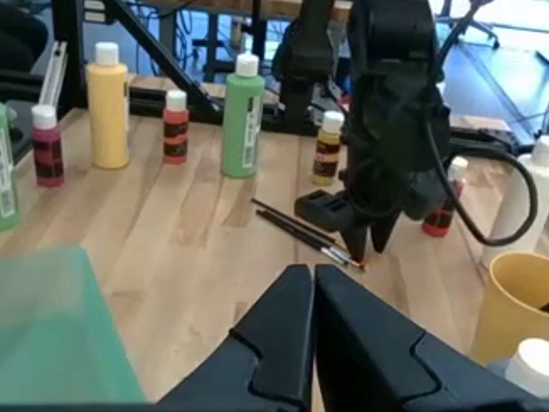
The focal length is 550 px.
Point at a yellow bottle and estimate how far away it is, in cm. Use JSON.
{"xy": [108, 86], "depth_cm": 67.2}
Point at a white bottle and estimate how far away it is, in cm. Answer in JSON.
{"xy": [538, 370], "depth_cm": 36.7}
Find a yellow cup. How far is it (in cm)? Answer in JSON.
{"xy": [531, 278], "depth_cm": 47.7}
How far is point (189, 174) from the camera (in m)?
0.748
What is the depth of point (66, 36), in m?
0.819
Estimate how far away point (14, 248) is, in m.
0.575
